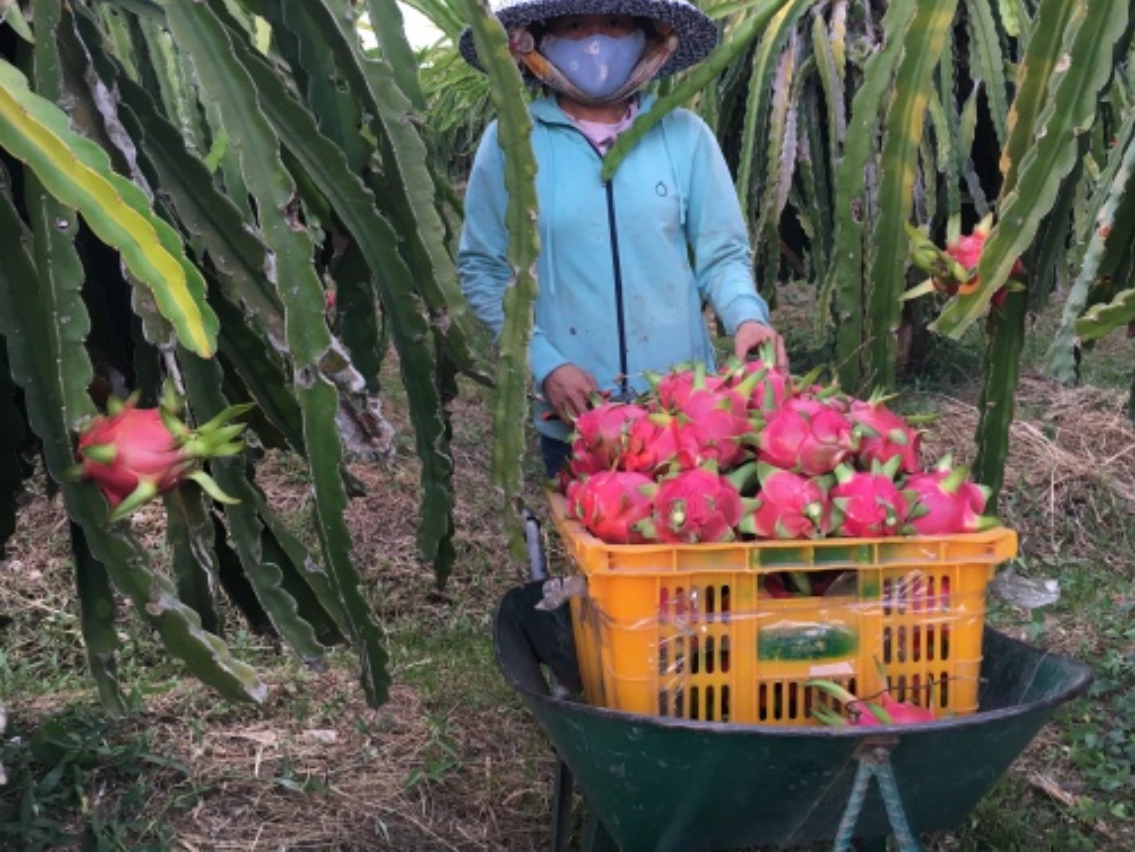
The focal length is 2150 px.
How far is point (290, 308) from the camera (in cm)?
247.7
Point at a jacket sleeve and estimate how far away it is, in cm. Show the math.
Position in the image: (494, 251)
Edges: (482, 136), (539, 387)
Apparent span = sqrt((539 - 482)**2 + (387 - 136)**2) = 257 px
Real span ~ 41.3 cm
Depth = focal length * real span / apparent span = 2150 * 41.3 / 257 = 345.5 cm
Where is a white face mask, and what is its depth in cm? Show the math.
Position in the image: (595, 62)
Edges: (548, 59), (638, 59)
Apparent span = 638 - 548 = 90 px
Real span ~ 14.5 cm
Depth = focal length * real span / apparent span = 2150 * 14.5 / 90 = 346.4 cm
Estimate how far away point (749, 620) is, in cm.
254.8
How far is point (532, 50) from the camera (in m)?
3.50
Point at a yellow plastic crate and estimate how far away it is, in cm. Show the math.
Position in the image: (774, 638)
Edges: (575, 629), (982, 615)
Apparent span = sqrt((982 - 575)**2 + (629 - 615)**2) = 407 px
Real span ~ 48.6 cm
Depth = focal length * real span / apparent span = 2150 * 48.6 / 407 = 256.7 cm
